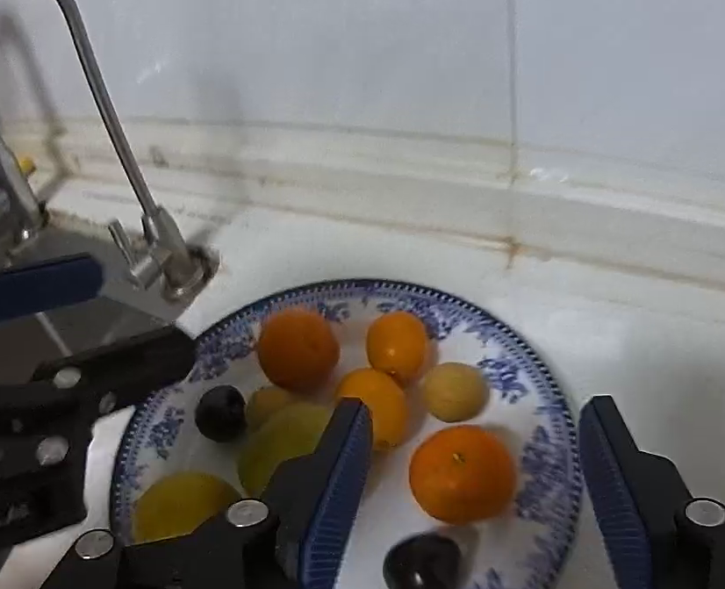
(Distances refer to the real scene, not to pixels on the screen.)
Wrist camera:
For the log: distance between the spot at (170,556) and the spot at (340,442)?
I'd say 4.1 cm.

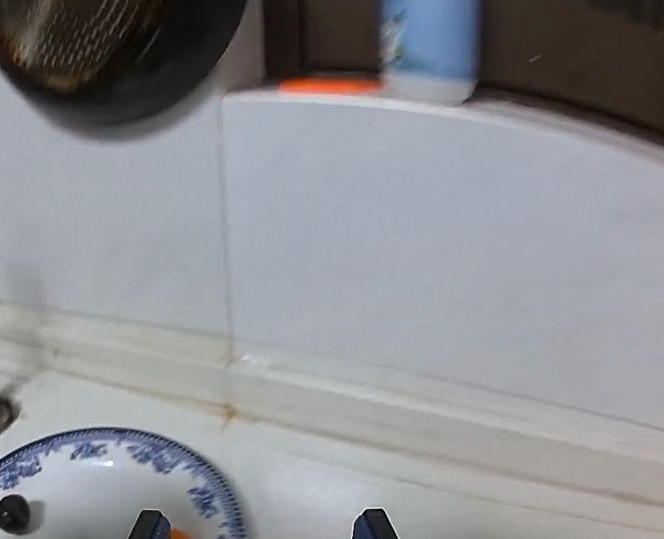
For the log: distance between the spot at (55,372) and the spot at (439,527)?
I'd say 37.5 cm.

